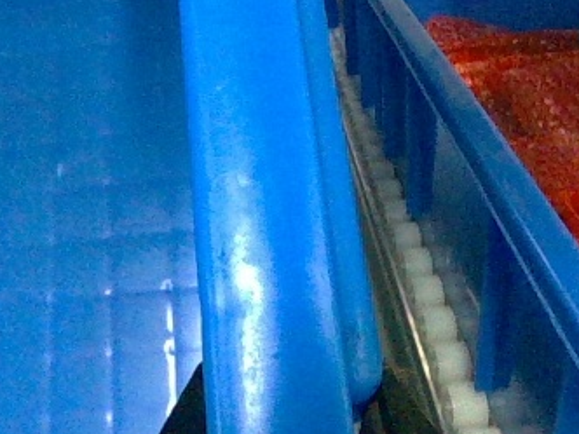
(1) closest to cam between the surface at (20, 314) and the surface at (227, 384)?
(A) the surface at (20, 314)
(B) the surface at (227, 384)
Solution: B
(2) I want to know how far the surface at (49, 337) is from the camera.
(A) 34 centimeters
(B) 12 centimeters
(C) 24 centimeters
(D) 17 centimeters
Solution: C
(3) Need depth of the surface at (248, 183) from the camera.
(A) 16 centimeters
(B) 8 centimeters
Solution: B
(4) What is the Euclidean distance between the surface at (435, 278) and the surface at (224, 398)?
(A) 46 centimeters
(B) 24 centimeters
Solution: A
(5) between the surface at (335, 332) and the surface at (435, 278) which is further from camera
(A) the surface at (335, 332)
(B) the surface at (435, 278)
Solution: B
